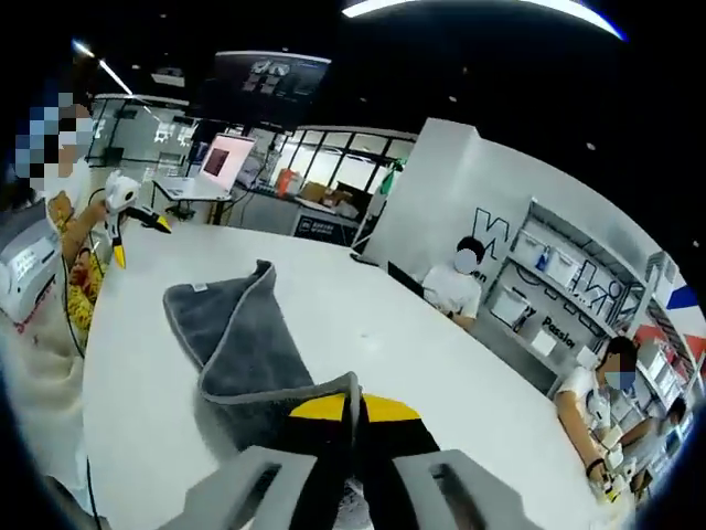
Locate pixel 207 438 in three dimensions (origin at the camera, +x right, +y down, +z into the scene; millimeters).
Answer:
(-181, 191, 194)

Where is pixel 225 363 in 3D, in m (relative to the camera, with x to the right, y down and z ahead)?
(-0.195, 0.122, 0.297)

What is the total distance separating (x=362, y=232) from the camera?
298.1 cm

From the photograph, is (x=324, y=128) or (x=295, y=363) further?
(x=324, y=128)

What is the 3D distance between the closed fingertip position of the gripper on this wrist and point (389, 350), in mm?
468

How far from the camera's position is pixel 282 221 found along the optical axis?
2319mm

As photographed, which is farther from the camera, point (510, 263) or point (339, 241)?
point (339, 241)

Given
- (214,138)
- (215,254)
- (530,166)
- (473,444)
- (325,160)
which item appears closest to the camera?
(473,444)

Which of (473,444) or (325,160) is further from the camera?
(325,160)

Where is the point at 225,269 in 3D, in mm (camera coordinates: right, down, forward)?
(-356, -36, 570)

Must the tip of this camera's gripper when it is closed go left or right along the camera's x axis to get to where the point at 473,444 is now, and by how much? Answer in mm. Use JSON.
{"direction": "right", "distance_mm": 235}

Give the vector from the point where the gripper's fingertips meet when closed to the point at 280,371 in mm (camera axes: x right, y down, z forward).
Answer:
(-128, 84, 207)

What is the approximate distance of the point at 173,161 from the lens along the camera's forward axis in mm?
3836

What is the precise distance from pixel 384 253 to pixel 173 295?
291.9cm

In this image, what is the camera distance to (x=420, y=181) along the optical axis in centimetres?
280.7

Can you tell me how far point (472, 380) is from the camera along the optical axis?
58.9 centimetres

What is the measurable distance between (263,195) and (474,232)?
8.098ft

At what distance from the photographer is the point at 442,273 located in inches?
70.22

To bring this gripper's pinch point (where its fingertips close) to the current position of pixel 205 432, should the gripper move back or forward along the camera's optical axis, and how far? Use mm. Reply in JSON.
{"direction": "forward", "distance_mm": 73}

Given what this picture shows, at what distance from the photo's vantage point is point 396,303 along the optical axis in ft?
2.976

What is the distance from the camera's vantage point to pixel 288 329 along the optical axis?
453 millimetres

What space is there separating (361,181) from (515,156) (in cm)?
283.8

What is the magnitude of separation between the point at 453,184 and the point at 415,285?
1.996 meters

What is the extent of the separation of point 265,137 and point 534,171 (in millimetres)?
4692

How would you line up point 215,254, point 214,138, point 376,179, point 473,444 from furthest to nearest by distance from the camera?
point 376,179
point 214,138
point 215,254
point 473,444

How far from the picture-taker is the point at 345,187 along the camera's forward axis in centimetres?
406.0

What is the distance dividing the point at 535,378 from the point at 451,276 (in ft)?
5.504
